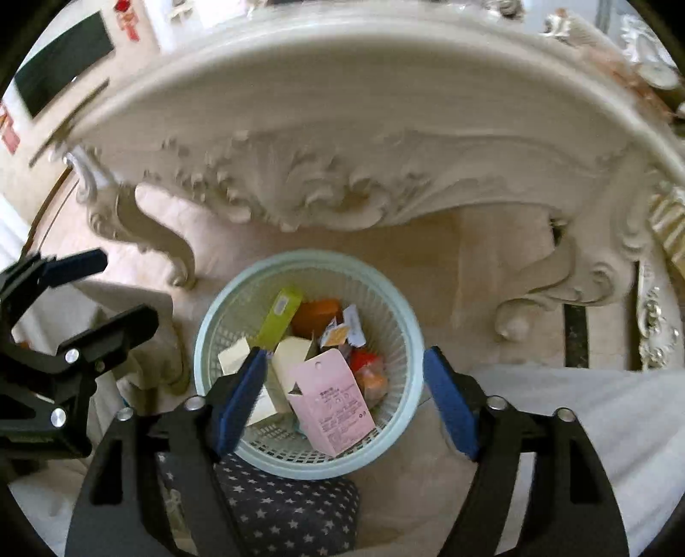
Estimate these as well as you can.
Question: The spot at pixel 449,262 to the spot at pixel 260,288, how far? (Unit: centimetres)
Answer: 40.2

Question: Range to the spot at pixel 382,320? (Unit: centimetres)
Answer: 31.7

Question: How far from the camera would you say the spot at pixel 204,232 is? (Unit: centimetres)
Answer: 63.8

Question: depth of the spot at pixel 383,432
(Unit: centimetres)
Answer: 22.1

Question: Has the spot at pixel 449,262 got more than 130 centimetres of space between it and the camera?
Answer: No.

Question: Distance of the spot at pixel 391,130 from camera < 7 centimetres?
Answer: No.

